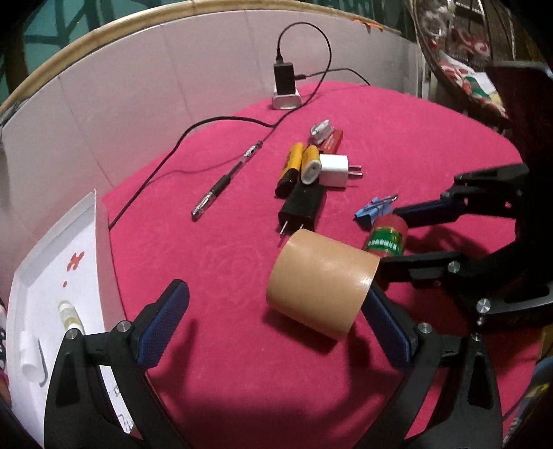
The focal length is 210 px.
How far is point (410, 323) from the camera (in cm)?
6.7
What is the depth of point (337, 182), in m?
0.198
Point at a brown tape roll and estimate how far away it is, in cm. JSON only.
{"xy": [321, 286], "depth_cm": 9.4}
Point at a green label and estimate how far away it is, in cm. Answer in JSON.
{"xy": [386, 235], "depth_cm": 12.7}
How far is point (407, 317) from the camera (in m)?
0.072
